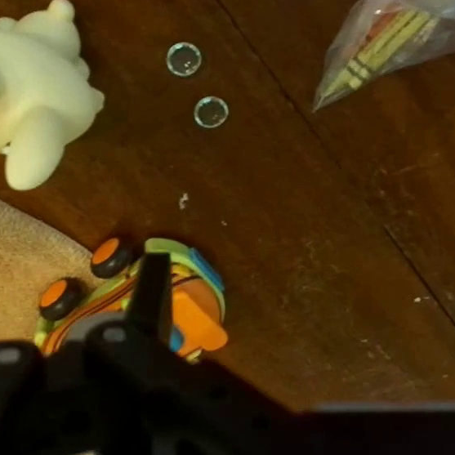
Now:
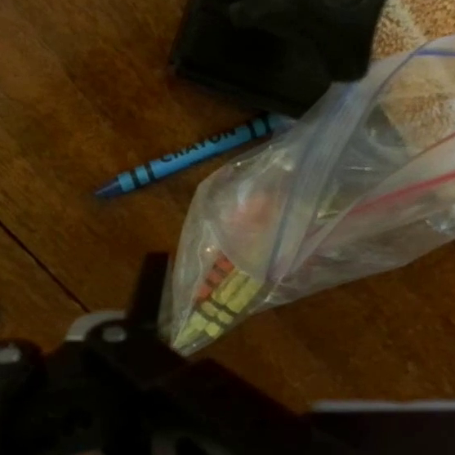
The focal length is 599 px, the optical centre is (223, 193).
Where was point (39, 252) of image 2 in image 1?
[235, 13]
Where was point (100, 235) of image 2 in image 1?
[280, 2]
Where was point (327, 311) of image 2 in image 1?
[436, 76]
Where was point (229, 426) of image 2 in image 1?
on the gripper
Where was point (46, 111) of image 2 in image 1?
out of view
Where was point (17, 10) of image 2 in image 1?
out of view
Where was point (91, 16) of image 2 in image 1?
out of view
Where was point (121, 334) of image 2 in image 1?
on the gripper
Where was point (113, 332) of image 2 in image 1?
on the gripper
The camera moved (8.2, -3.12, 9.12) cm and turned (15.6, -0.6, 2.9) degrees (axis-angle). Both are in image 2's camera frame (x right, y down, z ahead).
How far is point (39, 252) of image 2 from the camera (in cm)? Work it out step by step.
Same point in image 1: (235, 13)
Lens distortion: small
Corrected for the turn = (235, 13) rotated by (-15.6, 0.6, -2.9) degrees = (236, 181)
Shift in x = 236 - 39 = 197 px
Pixels from centre = 236 - 223 = 13 px
Depth = (focal length * move right - pixels from centre * move ahead) / shift = (599 * 8.2 - 13 * 9.12) / 197 = (4911.8 - 118.56) / 197 = 4793.24 / 197 = 24.3 cm
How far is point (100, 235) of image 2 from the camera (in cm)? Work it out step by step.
Same point in image 1: (280, 2)
Lens distortion: small
Corrected for the turn = (280, 2) rotated by (-15.6, 0.6, -2.9) degrees = (278, 168)
Shift in x = 278 - 100 = 178 px
Pixels from centre = 278 - 223 = 55 px
Depth = (focal length * move right - pixels from centre * move ahead) / shift = (599 * 8.2 - 55 * 9.12) / 178 = (4911.8 - 501.6) / 178 = 4410.2 / 178 = 24.8 cm
